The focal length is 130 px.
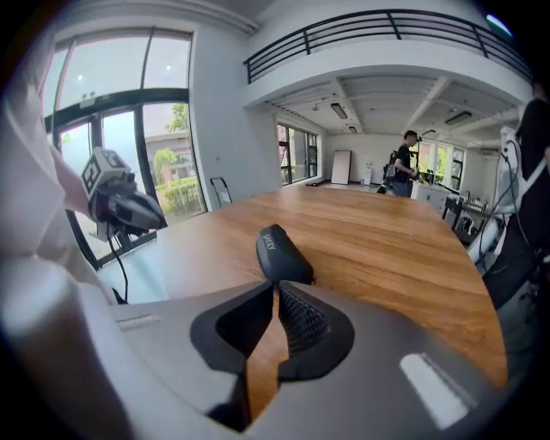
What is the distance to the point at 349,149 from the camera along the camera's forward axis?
417.5cm

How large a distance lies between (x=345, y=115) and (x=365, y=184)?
9.220 ft

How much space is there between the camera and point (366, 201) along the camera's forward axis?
1.631ft

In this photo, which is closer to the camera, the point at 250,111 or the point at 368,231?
the point at 368,231

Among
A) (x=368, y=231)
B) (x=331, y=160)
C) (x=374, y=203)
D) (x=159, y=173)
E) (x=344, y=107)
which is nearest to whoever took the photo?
(x=368, y=231)

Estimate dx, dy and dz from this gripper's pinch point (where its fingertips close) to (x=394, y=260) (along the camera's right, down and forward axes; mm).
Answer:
(241, 31, 94)

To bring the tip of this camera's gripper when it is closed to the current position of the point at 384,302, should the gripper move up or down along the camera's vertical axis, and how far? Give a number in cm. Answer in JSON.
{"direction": "down", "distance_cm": 7.0}

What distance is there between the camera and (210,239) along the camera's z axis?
363 mm

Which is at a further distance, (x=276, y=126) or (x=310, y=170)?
(x=310, y=170)

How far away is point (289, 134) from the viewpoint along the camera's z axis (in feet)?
11.71

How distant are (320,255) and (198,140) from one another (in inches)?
101.65

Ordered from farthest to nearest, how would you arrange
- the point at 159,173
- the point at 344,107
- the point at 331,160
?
the point at 331,160
the point at 344,107
the point at 159,173

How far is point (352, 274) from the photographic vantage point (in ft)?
0.65

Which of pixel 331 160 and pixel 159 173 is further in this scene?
pixel 331 160

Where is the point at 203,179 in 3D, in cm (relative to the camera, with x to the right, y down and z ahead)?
(-133.5, -72.3, 215.2)

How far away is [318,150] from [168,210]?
522.0cm

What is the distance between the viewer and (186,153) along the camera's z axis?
2.04m

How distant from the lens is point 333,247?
0.27 metres

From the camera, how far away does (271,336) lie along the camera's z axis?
0.13m

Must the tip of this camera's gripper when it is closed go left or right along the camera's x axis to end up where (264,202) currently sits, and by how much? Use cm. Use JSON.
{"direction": "left", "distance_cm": 5.1}

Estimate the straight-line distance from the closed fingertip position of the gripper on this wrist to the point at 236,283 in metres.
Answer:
0.14

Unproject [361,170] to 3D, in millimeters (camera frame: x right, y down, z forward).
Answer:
(3168, -1794, 4202)

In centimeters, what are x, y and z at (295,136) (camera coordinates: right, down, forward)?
(60.9, -266.5, 378.4)

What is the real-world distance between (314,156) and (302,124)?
5.089ft

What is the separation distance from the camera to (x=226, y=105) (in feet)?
6.33

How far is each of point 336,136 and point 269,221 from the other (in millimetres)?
5499

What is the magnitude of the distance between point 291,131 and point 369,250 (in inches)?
172.95
